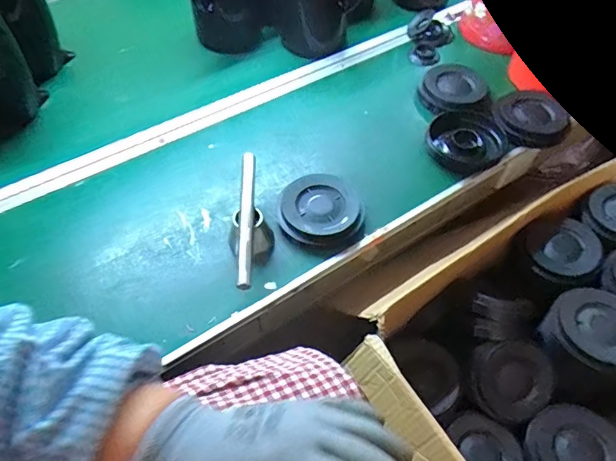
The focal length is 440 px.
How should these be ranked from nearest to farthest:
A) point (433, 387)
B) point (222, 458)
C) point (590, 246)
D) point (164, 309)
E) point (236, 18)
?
point (222, 458) → point (164, 309) → point (433, 387) → point (590, 246) → point (236, 18)

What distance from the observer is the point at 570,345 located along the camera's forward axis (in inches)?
24.06

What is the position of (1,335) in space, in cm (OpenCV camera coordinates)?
(-20.1, 6.9, 29.1)

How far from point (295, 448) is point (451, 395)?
0.453 meters

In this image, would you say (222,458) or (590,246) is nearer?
(222,458)

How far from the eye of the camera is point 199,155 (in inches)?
27.89

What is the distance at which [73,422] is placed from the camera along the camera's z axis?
251 millimetres

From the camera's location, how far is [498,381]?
2.093 ft

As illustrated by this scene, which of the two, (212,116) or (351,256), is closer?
(351,256)

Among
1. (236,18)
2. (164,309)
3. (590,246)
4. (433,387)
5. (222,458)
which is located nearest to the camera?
(222,458)

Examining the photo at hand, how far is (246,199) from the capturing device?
570mm

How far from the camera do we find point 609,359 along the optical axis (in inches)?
23.16

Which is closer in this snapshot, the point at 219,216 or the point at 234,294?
the point at 234,294

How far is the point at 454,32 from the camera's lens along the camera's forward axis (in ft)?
3.012

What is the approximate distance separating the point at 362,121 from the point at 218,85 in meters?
0.305

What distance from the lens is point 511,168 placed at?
815 millimetres

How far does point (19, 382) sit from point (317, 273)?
37.5 centimetres

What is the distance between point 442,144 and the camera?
0.732 meters

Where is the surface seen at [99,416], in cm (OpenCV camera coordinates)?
(-12.0, 10.7, 25.6)

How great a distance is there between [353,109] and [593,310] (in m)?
0.480

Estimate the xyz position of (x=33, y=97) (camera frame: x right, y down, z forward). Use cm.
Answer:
(-47.4, -23.0, 76.8)

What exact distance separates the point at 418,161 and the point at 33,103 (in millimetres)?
670

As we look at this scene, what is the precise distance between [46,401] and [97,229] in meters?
0.403
